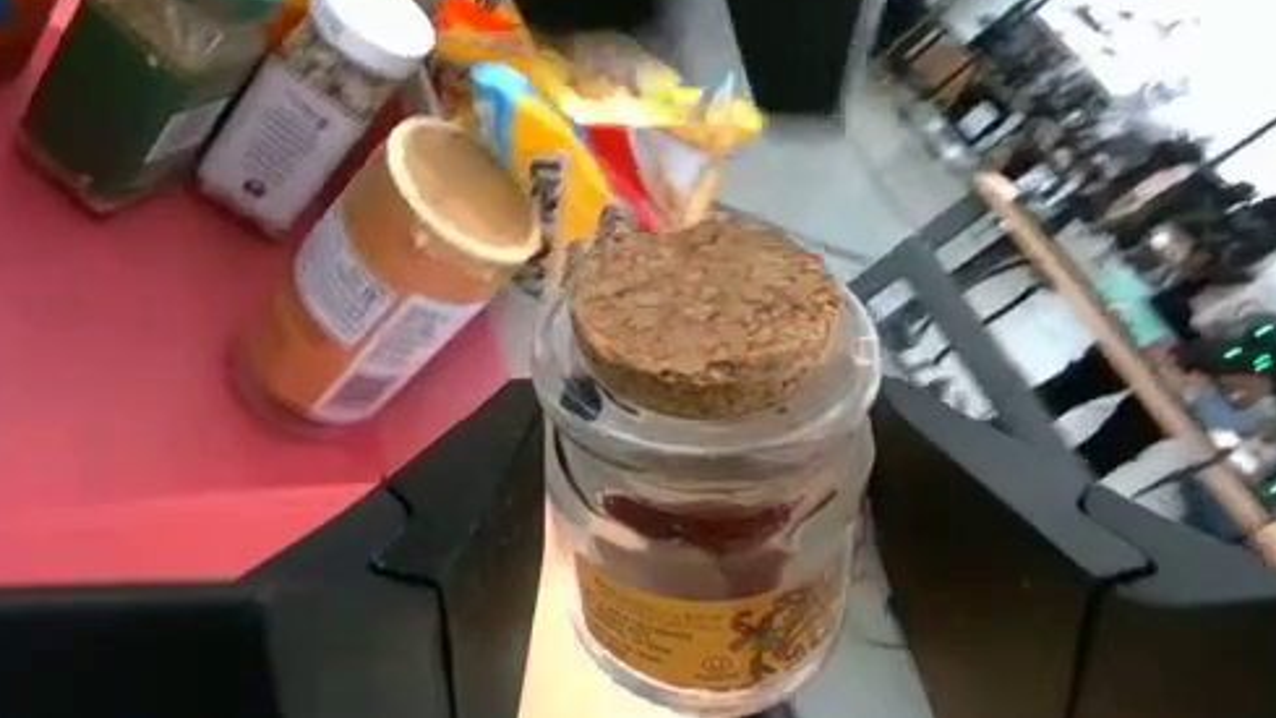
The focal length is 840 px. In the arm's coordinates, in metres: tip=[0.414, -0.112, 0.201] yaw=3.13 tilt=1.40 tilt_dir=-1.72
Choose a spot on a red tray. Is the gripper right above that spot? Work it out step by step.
Red tray: pixel (16, 421)
Spot straight below the gripper: (702, 409)
Gap right in the image ≈ -0.086 m
Gap up in the image ≈ 0.095 m
Image right, in the arm's axes = (cos(yaw), sin(yaw)) = (cos(3.13), sin(3.13)) = (-1.000, 0.012)
Image up, in the arm's axes = (-sin(yaw), cos(yaw)) = (-0.012, -1.000)
Move = gap right × image right + gap up × image up = -0.086 × (-1.000, 0.012) + 0.095 × (-0.012, -1.000) = (0.085, -0.096) m
New position = tip + move = (0.414, -0.112) + (0.085, -0.096) = (0.499, -0.208) m
Distance to move = √(0.085² + (-0.096)²) = 0.128 m
Lined up (within 0.02 m)? 0.128 ≥ 0.02, so no
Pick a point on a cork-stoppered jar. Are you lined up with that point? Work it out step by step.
Cork-stoppered jar: pixel (711, 458)
Spot straight below the gripper: (702, 409)
Gap right in the image ≈ -0.011 m
Gap up in the image ≈ -0.022 m
Image right, in the arm's axes = (cos(yaw), sin(yaw)) = (cos(3.13), sin(3.13)) = (-1.000, 0.012)
Image up, in the arm's axes = (-sin(yaw), cos(yaw)) = (-0.012, -1.000)
Move = gap right × image right + gap up × image up = -0.011 × (-1.000, 0.012) + (-0.022) × (-0.012, -1.000) = (0.011, 0.022) m
New position = tip + move = (0.414, -0.112) + (0.011, 0.022) = (0.425, -0.090) m
Distance to move = √(0.011² + 0.022²) = 0.025 m
Lined up (within 0.02 m)? 0.025 ≥ 0.02, so no
